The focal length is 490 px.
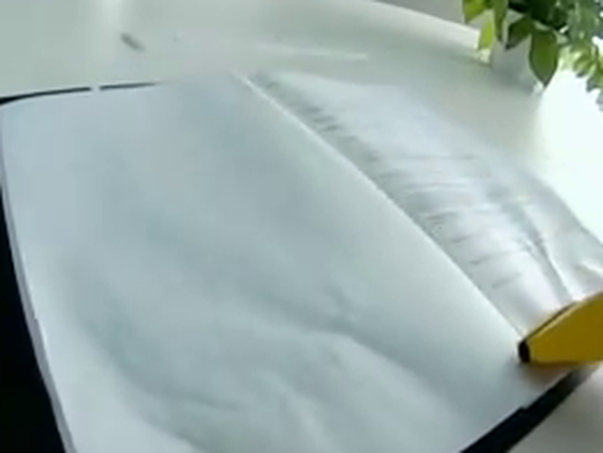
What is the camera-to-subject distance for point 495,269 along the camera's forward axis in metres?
0.239

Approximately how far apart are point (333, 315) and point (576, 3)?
78.1cm

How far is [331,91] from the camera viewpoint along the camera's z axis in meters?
0.393

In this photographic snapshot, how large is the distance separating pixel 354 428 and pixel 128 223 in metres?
0.126

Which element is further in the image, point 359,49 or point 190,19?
point 359,49

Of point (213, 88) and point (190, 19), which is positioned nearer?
point (213, 88)

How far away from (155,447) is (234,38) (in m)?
0.473

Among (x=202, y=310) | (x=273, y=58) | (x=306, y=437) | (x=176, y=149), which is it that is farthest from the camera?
(x=273, y=58)

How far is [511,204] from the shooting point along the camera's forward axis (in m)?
0.313

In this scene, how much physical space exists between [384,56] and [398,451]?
1.890 feet

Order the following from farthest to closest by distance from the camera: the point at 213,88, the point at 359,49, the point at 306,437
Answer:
the point at 359,49 > the point at 213,88 > the point at 306,437

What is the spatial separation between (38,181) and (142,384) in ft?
0.420

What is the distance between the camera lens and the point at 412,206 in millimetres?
266

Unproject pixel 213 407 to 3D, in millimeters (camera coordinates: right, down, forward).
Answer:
(-26, 55, 140)

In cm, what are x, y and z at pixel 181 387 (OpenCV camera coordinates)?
(-3.7, 5.0, 14.3)

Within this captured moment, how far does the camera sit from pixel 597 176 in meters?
0.508

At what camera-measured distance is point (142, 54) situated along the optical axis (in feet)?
1.322

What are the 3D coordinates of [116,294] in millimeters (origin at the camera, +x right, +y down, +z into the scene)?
(-67, 24, 167)

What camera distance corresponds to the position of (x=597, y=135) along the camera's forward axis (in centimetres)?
74.0

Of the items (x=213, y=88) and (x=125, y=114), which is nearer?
(x=125, y=114)

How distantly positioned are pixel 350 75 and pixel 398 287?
34.0cm

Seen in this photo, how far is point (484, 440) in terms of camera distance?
6.29 inches

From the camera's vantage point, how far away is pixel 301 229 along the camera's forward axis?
22.4 centimetres
